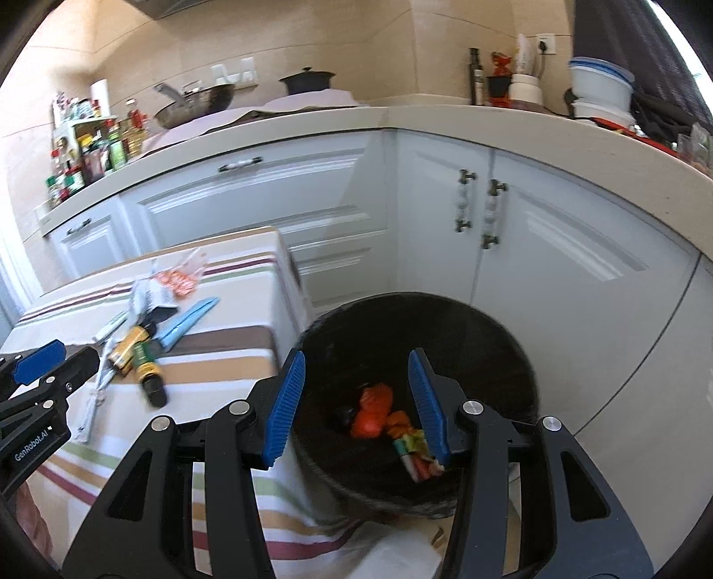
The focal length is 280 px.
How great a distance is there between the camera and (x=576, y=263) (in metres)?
0.263

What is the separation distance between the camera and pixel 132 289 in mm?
257

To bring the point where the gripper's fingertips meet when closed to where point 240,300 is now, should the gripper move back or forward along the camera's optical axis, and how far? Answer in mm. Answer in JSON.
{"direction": "forward", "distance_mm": 140}

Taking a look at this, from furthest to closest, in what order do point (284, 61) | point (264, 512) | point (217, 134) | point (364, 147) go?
point (284, 61)
point (364, 147)
point (217, 134)
point (264, 512)

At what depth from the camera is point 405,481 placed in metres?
0.307

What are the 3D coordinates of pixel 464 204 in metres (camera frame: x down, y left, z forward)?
(-0.144, -0.185, 0.440)

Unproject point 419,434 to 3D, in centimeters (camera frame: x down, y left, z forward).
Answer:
(22.0, -9.1, 36.1)

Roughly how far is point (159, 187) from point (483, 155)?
773 millimetres

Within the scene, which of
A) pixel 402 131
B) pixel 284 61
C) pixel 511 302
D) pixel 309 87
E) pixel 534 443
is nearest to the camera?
pixel 534 443

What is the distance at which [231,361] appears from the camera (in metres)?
0.202

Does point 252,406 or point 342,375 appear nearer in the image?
point 252,406

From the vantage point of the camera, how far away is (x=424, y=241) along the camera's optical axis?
693 millimetres

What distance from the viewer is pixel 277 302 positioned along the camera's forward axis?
285 mm

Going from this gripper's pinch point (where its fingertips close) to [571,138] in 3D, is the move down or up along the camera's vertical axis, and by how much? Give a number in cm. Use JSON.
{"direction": "up", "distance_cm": 19.4}

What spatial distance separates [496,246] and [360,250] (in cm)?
51.2

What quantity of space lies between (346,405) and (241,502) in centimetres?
37.5

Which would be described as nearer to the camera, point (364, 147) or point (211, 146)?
point (211, 146)

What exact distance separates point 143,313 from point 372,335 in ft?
0.968

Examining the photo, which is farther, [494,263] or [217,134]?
[217,134]

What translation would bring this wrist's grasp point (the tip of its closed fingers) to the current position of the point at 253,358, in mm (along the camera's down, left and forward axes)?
(21, 85, 76)

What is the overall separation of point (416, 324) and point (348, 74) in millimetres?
1185

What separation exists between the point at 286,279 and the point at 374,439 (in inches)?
10.51

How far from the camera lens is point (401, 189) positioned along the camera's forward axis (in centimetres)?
74.9

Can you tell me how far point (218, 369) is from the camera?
0.195 m

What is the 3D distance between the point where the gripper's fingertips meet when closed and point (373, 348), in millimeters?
268

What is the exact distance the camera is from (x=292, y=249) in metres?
0.808

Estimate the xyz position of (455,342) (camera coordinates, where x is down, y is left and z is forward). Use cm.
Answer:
(7.5, -13.3, 35.5)
